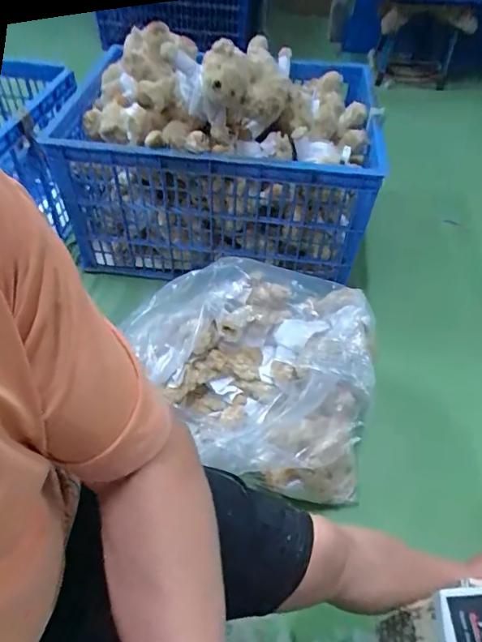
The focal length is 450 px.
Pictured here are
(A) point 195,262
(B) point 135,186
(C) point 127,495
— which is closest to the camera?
(C) point 127,495

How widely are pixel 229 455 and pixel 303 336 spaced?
0.284 meters

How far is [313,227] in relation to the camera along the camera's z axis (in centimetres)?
121.2

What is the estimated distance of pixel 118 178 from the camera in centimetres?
112.7

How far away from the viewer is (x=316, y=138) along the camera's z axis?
3.780ft

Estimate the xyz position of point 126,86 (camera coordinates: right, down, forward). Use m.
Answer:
(-0.297, -0.612, 1.183)

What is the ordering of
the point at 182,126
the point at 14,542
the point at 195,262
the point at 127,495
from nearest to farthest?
the point at 14,542 → the point at 127,495 → the point at 182,126 → the point at 195,262

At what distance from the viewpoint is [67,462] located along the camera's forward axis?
0.314 meters

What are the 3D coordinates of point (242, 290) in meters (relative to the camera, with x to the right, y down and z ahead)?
(0.003, -0.066, 0.990)

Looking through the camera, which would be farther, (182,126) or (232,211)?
(232,211)

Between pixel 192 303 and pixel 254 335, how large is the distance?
15.9cm

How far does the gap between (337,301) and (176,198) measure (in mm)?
497

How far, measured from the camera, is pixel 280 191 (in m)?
1.123

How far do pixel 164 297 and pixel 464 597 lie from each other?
0.759 metres

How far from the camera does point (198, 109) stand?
1.036 m

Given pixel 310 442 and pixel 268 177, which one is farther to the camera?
pixel 268 177

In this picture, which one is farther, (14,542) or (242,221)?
(242,221)

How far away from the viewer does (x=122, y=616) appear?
310 mm

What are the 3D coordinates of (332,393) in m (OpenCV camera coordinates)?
(0.191, 0.152, 0.948)

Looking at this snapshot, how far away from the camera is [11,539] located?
26.7 centimetres

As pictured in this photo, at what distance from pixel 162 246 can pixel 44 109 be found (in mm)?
535

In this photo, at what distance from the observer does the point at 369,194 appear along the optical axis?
3.628ft

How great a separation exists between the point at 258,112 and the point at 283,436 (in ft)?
2.473
